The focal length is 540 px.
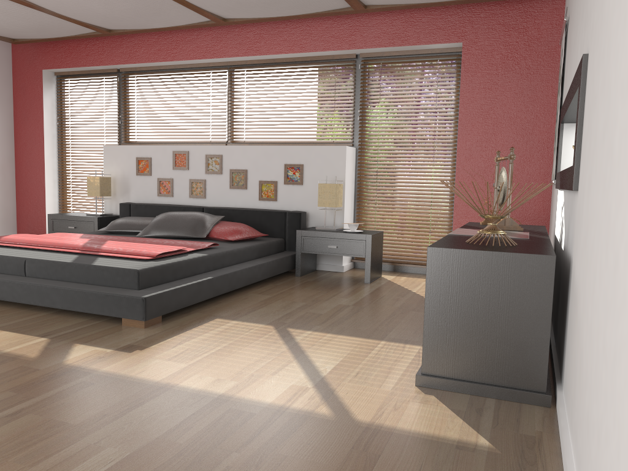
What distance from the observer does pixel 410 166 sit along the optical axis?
5.19 meters

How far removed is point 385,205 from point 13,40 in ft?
15.4

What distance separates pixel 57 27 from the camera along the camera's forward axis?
5535mm

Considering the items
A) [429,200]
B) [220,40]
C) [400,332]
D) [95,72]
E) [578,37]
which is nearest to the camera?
[578,37]

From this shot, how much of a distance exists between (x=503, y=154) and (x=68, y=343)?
3682mm

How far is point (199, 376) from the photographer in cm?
239

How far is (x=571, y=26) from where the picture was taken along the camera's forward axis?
10.9 feet

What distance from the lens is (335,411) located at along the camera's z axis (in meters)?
2.07

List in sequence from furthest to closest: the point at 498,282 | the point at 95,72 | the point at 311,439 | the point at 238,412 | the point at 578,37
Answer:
the point at 95,72, the point at 578,37, the point at 498,282, the point at 238,412, the point at 311,439

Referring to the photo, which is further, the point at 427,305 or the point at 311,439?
the point at 427,305

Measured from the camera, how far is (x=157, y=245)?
401 cm

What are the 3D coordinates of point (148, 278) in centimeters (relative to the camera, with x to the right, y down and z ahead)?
(-102, 27, 335)

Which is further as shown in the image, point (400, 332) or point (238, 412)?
point (400, 332)

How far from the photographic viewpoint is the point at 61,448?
5.70 ft

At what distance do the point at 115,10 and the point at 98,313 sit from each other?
2.96 m

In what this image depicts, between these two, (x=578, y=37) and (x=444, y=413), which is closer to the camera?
(x=444, y=413)

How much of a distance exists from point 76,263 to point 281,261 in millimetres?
1792

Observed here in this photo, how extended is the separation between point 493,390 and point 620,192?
4.43ft

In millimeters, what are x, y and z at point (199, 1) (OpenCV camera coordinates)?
(-970, -1984, 4612)

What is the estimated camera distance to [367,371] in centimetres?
251

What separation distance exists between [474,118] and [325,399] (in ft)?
11.0

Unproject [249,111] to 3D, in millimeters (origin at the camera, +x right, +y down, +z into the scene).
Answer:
(-677, -1306, 5749)

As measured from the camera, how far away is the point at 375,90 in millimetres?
5234
